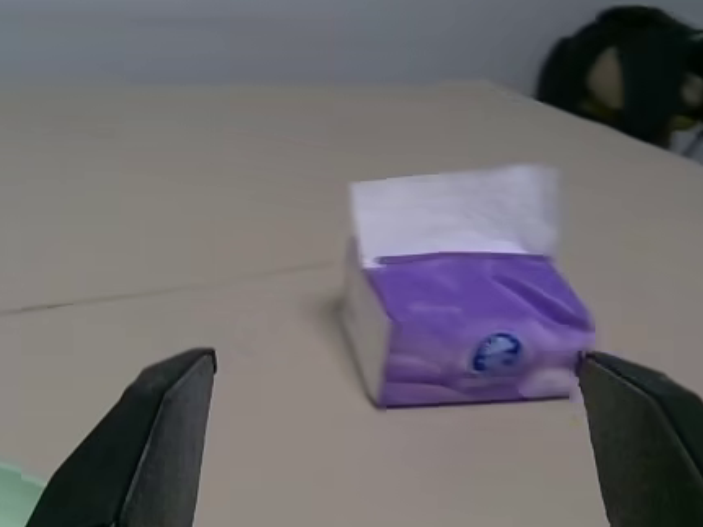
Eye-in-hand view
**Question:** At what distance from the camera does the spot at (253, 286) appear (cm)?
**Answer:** It's roughly 44.2 cm from the lens.

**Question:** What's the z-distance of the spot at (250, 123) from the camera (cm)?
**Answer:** I'd estimate 80.4 cm.

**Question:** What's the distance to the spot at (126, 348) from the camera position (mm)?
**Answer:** It's about 362 mm away.

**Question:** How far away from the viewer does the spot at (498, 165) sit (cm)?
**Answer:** Looks like 75.7 cm.

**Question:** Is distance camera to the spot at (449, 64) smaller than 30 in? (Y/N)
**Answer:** N

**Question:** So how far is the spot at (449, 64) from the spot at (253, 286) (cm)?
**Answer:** My estimate is 138.2 cm.

